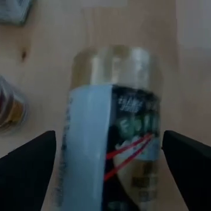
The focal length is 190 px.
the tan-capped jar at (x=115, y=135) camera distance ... 8.9 cm
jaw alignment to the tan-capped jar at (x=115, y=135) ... 0.0 cm to the right, then 1.2 cm up
